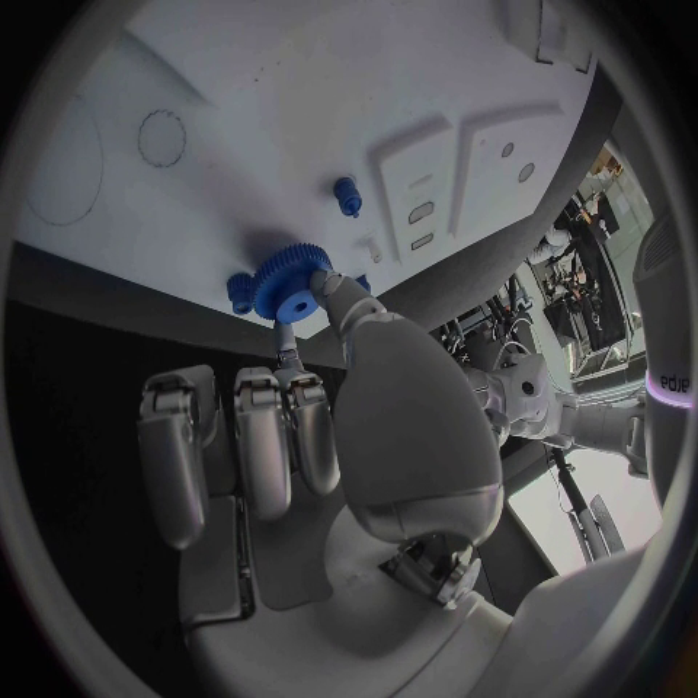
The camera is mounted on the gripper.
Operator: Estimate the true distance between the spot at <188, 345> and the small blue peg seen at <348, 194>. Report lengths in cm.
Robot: 21
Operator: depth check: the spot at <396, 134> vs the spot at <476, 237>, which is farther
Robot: spot at <476, 237>
